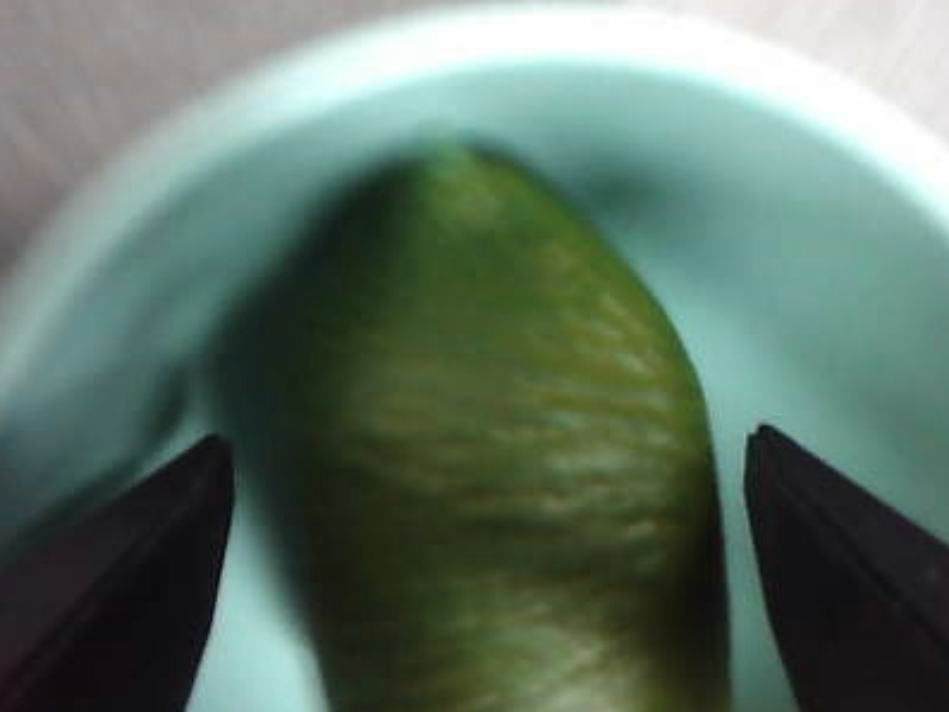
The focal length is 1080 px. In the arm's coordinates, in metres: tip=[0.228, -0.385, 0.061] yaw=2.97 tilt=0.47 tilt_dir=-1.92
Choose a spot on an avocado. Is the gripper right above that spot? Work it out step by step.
Avocado: at (500, 464)
Spot straight below the gripper: (502, 462)
Error right in the picture ~ -0.001 m
Error up in the picture ~ 0.002 m
Picture right, in the arm's axes = (cos(yaw), sin(yaw)) = (cos(2.97), sin(2.97)) = (-0.985, 0.171)
Picture up, in the arm's axes = (-sin(yaw), cos(yaw)) = (-0.171, -0.985)
Move = error right * picture right + error up * picture up = -0.001 * (-0.985, 0.171) + 0.002 * (-0.171, -0.985) = (0.001, -0.002) m
New position = tip + move = (0.228, -0.385) + (0.001, -0.002) = (0.229, -0.387) m
Length of the move = sqrt(0.001**2 + (-0.002)**2) = 0.002 m
Lined up (within 0.02 m)? 0.002 < 0.02, so yes
